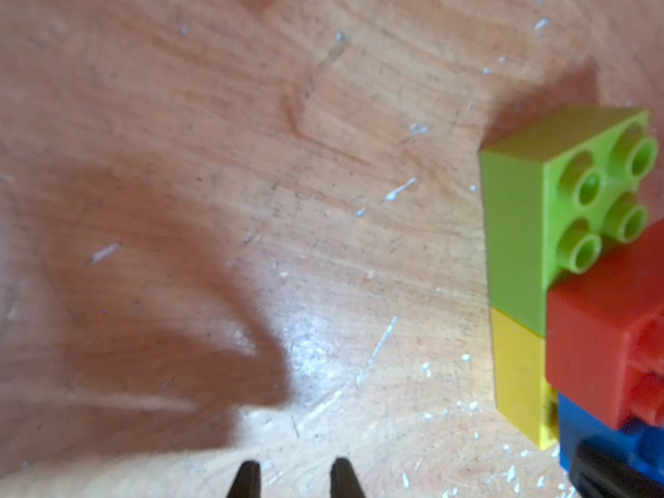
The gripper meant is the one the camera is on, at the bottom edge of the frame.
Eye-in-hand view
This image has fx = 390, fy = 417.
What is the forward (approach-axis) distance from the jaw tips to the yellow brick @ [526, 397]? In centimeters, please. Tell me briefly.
I'd say 3.3 cm.

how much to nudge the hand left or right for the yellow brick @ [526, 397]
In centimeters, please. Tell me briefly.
I'd say 7.7 cm right.

